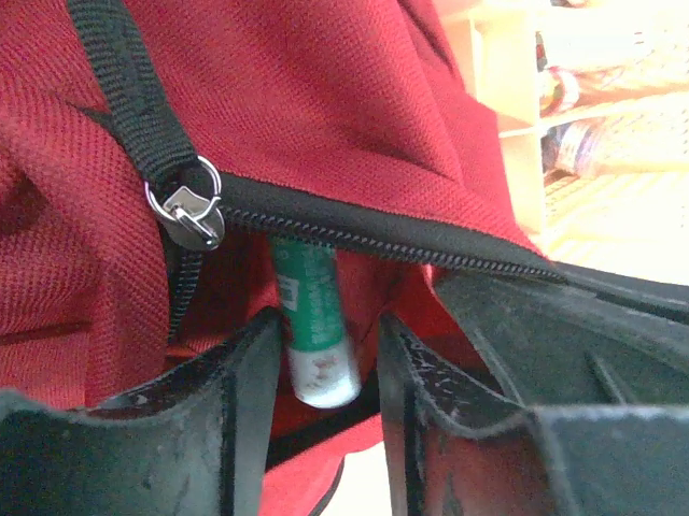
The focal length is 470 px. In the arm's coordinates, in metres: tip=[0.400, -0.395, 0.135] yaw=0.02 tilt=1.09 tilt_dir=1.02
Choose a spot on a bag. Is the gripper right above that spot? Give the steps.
Bag: pixel (343, 97)
Where the gripper would land: (327, 315)
Offset right in the image ~ -0.035 m, ignoring height (the point only appears right of the landing spot because of the viewpoint)
Offset up in the image ~ 0.052 m
Image right, in the arm's axes = (cos(yaw), sin(yaw)) = (cos(0.02), sin(0.02)) = (1.000, 0.020)
Image up, in the arm's axes = (-sin(yaw), cos(yaw)) = (-0.020, 1.000)
Move = offset right * image right + offset up * image up = -0.035 * (1.000, 0.020) + 0.052 * (-0.020, 1.000) = (-0.036, 0.051) m
Goal = tip + move = (0.400, -0.395) + (-0.036, 0.051) = (0.364, -0.344) m
Length of the move = sqrt((-0.036)**2 + 0.051**2) = 0.062 m
Lined up (within 0.02 m)? 0.062 >= 0.02, so no
